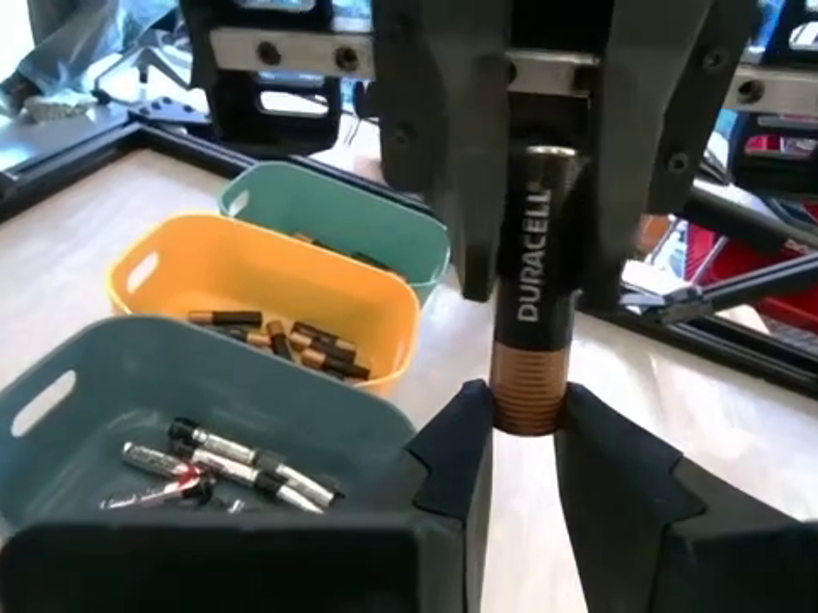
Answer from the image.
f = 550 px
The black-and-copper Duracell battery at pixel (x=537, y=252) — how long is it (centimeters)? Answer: It's 4.9cm long.
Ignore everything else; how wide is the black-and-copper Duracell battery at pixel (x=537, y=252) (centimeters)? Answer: Probably around 1.3cm.
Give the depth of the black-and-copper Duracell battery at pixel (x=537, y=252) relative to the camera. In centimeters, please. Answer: About 9.0cm.
